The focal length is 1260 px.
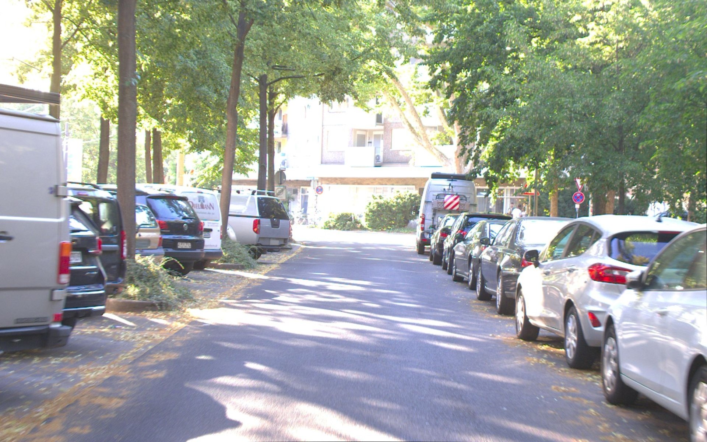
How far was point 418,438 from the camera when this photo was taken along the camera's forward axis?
813cm

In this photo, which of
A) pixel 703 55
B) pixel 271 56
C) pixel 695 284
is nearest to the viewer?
pixel 695 284

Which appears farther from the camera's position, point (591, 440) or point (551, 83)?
point (551, 83)

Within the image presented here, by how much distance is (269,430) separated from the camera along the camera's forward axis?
826cm

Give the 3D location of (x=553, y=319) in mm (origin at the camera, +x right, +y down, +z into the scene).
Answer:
(2267, 1143, 14129)

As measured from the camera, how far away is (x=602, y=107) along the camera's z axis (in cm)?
2923

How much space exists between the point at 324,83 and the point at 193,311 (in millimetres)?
32869

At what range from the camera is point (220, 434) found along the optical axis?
8.16 m

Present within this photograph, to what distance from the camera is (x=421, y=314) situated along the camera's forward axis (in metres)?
17.3

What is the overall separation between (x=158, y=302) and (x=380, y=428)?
28.1 ft

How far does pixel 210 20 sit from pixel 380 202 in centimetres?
4485

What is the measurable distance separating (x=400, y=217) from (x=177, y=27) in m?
44.9

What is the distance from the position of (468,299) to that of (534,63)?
36.1 ft

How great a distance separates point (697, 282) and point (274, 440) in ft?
9.32

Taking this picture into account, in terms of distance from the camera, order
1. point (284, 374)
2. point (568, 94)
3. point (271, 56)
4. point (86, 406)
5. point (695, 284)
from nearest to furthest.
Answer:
point (695, 284), point (86, 406), point (284, 374), point (568, 94), point (271, 56)

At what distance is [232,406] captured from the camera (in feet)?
30.4

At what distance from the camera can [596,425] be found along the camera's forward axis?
887 cm

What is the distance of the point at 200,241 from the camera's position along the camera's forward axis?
24.1m

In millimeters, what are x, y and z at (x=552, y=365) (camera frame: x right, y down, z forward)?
(1939, 1425, 12125)

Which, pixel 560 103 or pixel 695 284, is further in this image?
pixel 560 103

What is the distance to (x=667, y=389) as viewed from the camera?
8.22m

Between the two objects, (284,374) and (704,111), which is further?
(704,111)

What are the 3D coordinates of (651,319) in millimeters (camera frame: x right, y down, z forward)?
(2083, 710, 8763)
